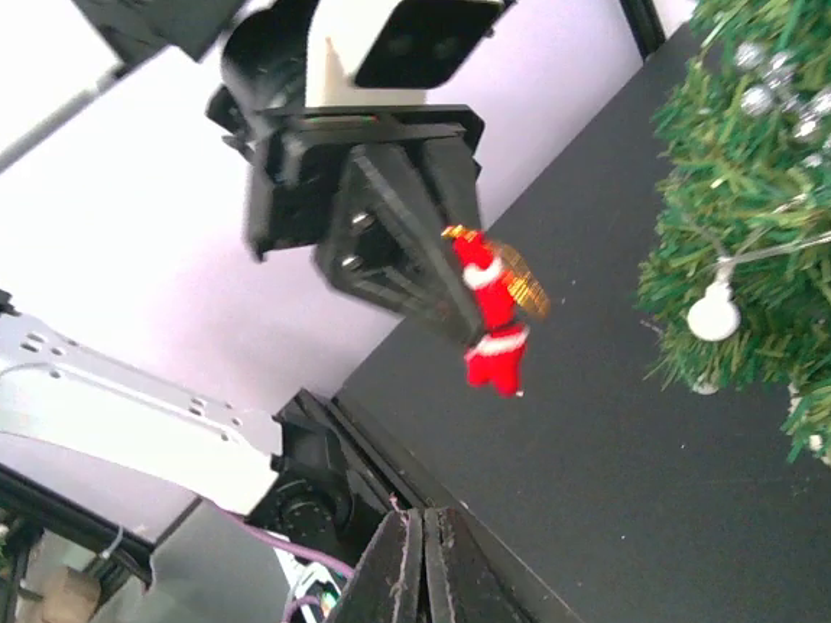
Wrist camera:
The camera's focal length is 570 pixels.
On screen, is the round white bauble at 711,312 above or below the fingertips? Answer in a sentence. The round white bauble at 711,312 appears above the fingertips in the image.
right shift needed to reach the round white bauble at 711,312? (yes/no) Yes.
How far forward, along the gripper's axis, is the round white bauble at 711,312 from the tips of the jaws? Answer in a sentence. Along where the gripper points, the separation between its tips and the round white bauble at 711,312 is 106 millimeters.
